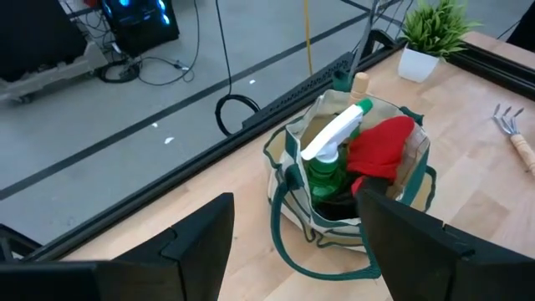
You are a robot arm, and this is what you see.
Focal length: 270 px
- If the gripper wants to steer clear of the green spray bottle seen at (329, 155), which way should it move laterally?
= left
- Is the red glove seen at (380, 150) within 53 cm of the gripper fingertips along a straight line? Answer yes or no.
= Yes.
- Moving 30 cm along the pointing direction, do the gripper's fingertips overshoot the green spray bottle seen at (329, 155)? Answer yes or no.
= Yes.
